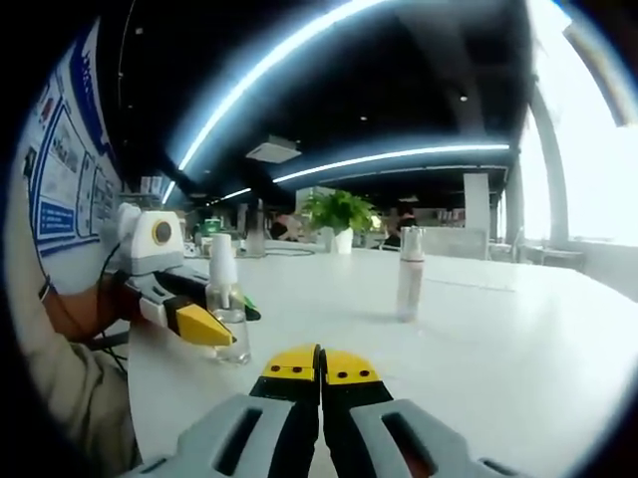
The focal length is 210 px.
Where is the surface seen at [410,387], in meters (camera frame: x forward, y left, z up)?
(0.126, -0.062, -0.107)

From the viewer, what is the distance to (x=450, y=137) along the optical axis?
2915 mm

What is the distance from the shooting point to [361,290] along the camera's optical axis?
412 millimetres

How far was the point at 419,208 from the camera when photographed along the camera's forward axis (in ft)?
17.439

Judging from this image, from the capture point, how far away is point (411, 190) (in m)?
5.260

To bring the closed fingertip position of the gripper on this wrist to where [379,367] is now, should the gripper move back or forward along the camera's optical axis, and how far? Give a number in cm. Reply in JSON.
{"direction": "forward", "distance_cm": 3.0}

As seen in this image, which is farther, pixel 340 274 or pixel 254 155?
pixel 254 155

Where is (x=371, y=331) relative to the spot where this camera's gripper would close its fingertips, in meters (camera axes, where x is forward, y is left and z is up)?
(0.104, -0.040, -0.044)

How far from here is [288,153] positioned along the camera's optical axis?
13.069 ft

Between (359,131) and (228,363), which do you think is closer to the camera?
(228,363)

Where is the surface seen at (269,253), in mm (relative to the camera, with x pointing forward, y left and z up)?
(976, 274, -32)

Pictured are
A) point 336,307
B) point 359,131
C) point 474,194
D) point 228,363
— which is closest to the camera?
point 228,363

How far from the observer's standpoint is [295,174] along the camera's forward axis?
506.8 cm

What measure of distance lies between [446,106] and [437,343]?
3.244 meters

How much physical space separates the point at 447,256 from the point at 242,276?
1.054 meters

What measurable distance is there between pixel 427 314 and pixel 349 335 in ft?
0.431

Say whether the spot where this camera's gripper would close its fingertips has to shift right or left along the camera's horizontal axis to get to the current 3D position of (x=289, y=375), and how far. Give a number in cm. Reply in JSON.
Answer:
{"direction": "left", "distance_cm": 2.6}

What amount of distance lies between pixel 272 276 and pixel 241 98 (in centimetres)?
299.7

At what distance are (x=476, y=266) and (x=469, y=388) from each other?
756 mm

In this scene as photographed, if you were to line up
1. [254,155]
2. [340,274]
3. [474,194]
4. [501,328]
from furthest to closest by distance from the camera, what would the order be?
1. [474,194]
2. [254,155]
3. [340,274]
4. [501,328]

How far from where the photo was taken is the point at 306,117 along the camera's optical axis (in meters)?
2.857

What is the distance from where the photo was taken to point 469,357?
0.497ft

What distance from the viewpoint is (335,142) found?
3.643 metres

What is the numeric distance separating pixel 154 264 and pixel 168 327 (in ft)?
0.258

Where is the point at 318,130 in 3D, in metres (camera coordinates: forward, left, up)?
(3.256, 0.161, 1.988)

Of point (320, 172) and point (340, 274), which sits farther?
point (320, 172)

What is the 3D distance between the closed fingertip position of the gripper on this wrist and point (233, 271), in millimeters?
97
